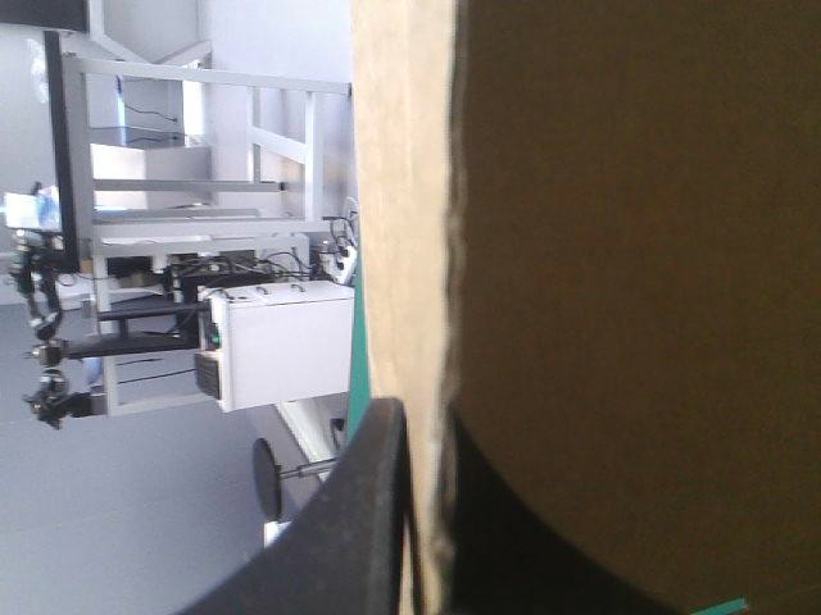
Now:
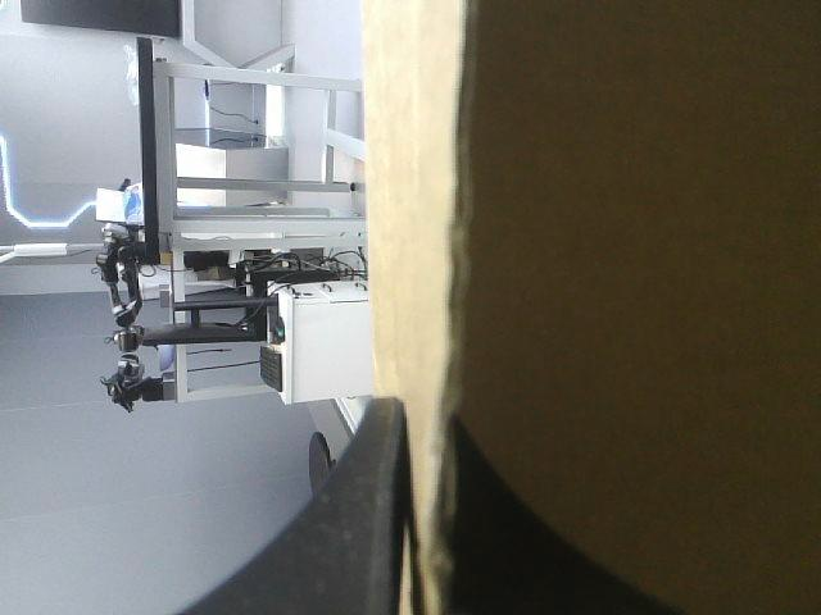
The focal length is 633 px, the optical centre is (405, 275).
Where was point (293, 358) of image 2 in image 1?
[230, 364]
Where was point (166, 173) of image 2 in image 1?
[82, 175]
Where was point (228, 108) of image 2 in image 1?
[144, 105]
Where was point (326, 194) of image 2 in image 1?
[254, 194]
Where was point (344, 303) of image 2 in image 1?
[281, 305]
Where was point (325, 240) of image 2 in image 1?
[256, 241]
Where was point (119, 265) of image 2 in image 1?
[35, 275]
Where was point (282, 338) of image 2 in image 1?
[218, 345]
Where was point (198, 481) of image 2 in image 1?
[134, 497]
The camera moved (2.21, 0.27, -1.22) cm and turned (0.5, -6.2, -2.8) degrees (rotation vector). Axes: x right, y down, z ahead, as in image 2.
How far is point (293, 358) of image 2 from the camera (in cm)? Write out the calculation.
In image 1: (230, 364)
Lens distortion: small
Corrected for the turn = (230, 364) rotated by (-0.5, 6.2, 2.8) degrees = (298, 361)
Shift in x = 298 − 293 = 5 px, too small to triangulate
Depth ≈ 253.9 cm
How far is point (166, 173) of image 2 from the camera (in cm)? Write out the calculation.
In image 1: (82, 175)
Lens distortion: small
Corrected for the turn = (82, 175) rotated by (-0.5, 6.2, 2.8) degrees = (169, 172)
Shift in x = 169 − 166 = 3 px, too small to triangulate
Depth ≈ 251.2 cm
